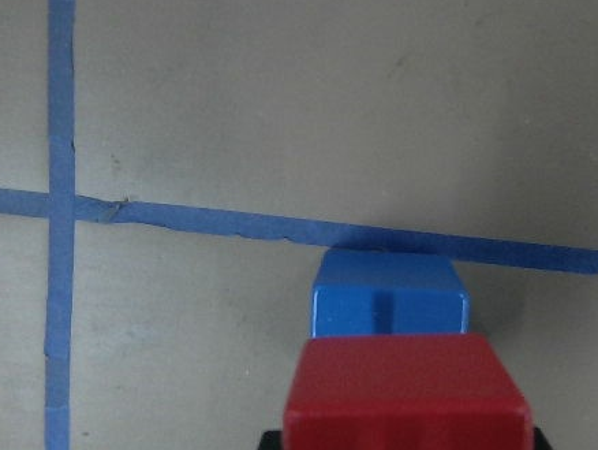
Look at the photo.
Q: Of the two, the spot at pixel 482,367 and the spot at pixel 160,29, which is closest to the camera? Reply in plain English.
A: The spot at pixel 482,367, it seems.
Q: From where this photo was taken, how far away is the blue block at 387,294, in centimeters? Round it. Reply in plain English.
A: Approximately 20 cm.
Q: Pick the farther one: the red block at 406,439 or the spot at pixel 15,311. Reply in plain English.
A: That would be the spot at pixel 15,311.
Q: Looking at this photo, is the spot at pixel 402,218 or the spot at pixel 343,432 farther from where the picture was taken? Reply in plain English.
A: The farther one is the spot at pixel 402,218.
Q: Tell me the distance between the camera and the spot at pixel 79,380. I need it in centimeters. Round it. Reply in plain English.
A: Looks like 27 cm.
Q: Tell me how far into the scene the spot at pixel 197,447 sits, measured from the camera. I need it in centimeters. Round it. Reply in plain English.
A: Somewhere near 27 cm.
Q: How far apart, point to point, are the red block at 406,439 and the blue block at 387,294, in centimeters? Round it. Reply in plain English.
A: It comes to 7 cm.
